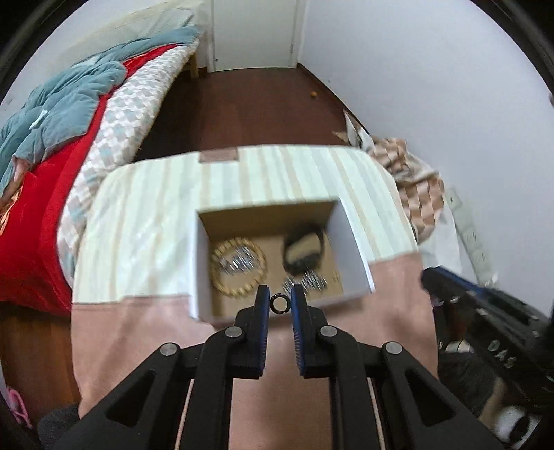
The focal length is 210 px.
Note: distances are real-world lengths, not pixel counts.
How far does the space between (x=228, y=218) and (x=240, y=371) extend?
0.679ft

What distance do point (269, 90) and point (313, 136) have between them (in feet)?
2.27

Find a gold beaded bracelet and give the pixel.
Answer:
(238, 266)

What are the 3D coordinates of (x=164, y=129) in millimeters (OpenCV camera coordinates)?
(-734, -680, 1104)

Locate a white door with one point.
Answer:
[252, 31]

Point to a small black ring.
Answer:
[279, 304]

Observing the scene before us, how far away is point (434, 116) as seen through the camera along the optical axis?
60.6 centimetres

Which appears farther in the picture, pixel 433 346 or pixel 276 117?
pixel 276 117

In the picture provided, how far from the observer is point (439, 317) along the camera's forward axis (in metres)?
0.65

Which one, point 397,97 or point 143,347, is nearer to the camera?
point 143,347

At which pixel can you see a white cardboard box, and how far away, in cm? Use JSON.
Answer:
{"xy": [353, 242], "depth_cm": 23.4}

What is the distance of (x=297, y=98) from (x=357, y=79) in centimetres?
52.8

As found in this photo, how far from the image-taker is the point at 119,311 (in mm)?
220

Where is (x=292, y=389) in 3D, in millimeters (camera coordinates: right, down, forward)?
(17, 186, 206)

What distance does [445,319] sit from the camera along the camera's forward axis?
649 millimetres

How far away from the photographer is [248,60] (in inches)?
63.70

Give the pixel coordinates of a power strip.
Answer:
(471, 232)

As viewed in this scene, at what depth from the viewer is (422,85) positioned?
594 mm

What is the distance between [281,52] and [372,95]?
135.9 cm

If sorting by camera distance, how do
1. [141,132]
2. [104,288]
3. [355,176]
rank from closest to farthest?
[104,288] < [355,176] < [141,132]

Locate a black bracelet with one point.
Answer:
(305, 249)

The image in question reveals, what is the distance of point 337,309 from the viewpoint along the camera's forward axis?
0.26 metres

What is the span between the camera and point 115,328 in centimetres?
20.7
